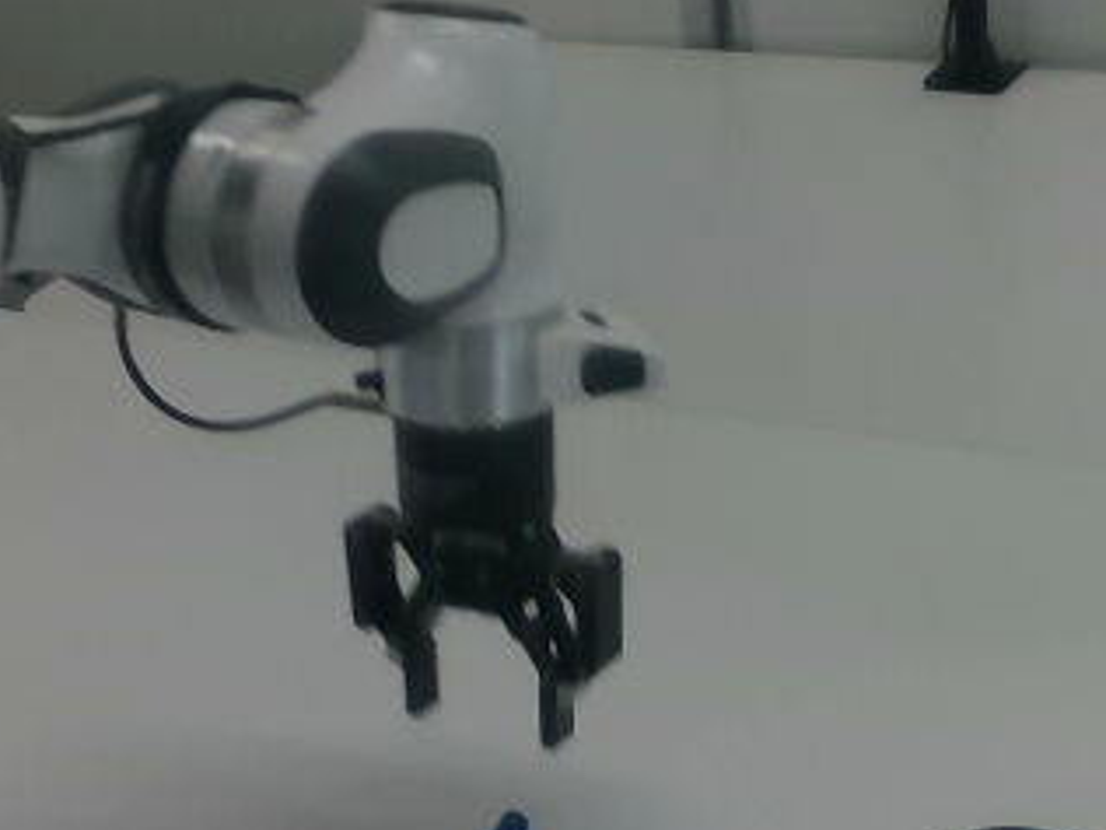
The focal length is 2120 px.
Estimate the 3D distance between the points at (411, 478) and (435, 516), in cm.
2.1
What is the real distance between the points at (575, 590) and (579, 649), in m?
0.030
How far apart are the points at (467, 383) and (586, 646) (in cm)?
13.9
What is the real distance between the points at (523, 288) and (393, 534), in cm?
16.1
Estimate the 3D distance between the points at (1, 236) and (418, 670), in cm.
40.5
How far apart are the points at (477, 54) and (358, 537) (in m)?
0.258
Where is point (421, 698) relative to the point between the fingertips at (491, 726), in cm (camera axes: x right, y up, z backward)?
-3.5, 1.3, -0.6
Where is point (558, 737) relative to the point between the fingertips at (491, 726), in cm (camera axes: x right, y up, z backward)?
3.4, -0.2, 2.8
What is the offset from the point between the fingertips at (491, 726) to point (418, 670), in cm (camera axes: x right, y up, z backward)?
-3.6, 2.8, 0.1
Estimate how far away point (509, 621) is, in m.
0.993
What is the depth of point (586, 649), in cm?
98.4
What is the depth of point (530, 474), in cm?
96.6
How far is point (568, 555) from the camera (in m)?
0.985
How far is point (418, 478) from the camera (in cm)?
96.4
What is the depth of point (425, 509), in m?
0.967
